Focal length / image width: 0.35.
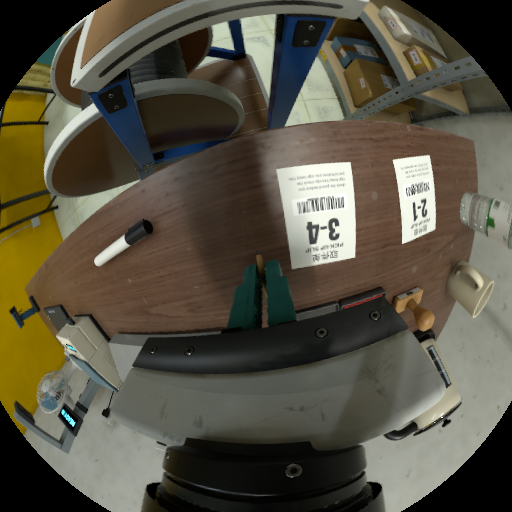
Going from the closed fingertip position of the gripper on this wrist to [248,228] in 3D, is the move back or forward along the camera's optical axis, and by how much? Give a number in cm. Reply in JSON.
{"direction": "forward", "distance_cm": 3.1}

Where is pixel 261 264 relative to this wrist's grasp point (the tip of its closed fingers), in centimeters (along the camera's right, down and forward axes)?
(-0.2, -0.7, -1.0)

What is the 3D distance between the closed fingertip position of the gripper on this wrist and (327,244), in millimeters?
84

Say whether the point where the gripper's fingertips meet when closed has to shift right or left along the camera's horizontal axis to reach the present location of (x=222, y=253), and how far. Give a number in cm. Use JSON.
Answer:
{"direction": "left", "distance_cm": 4.4}

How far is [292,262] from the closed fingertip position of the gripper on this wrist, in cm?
5.7

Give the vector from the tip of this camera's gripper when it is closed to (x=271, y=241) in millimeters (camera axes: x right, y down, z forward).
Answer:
(10, -30, 36)

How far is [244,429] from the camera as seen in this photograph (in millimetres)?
29

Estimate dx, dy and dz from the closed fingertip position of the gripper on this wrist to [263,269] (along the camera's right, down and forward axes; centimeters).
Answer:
(-0.1, -0.3, -0.9)

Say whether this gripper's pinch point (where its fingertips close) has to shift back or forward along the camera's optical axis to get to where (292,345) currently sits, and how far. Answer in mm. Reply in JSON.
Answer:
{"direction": "back", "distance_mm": 100}

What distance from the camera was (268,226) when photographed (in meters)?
0.181

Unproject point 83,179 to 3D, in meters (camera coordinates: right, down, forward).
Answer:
(-0.436, -0.193, 0.264)

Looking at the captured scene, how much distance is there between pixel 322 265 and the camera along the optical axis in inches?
7.77

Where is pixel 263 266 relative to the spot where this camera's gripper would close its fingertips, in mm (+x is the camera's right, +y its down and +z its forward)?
(-1, -6, -9)

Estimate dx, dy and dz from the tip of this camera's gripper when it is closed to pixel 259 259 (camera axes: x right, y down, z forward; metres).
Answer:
(-0.004, -0.011, -0.011)

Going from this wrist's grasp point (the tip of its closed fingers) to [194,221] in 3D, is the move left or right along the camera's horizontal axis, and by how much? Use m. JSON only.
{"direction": "left", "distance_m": 0.073}

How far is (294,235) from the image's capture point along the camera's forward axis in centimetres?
18.3

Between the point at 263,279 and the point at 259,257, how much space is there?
20 millimetres

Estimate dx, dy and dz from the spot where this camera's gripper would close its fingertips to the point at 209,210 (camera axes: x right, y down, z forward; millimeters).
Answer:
(-55, -61, 24)
